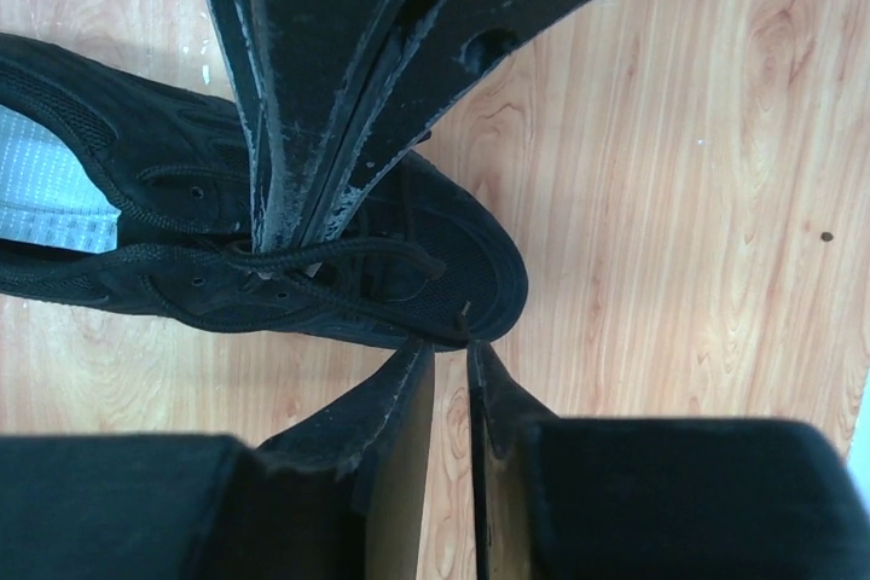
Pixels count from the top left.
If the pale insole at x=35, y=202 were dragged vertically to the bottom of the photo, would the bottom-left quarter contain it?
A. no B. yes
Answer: B. yes
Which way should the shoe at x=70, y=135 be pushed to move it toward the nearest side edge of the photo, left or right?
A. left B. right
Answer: A. left
